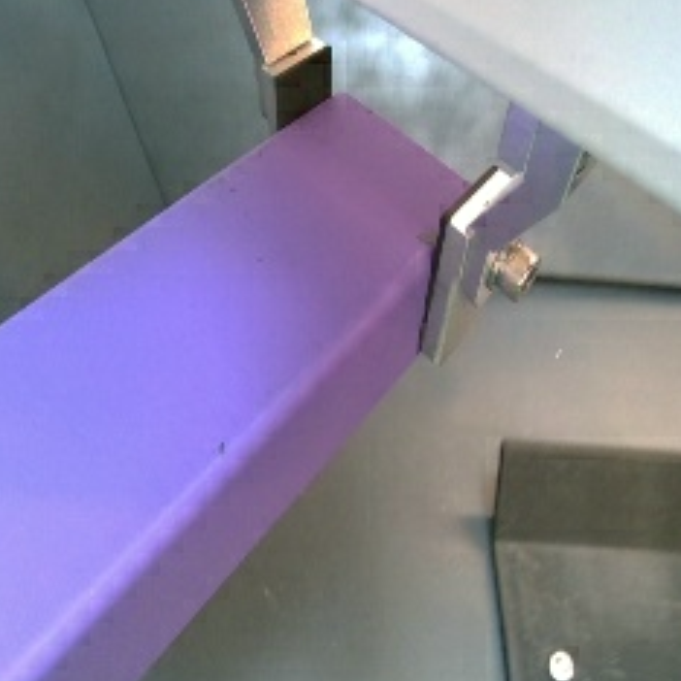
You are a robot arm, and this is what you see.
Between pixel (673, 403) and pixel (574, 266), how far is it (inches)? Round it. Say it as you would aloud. four inches
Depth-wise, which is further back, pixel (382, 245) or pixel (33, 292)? pixel (33, 292)
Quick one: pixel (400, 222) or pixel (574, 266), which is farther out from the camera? pixel (574, 266)
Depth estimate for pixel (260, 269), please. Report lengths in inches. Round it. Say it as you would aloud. five inches
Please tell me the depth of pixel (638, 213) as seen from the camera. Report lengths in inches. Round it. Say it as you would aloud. thirteen inches
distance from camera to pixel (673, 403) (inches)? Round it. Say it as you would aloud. eleven inches
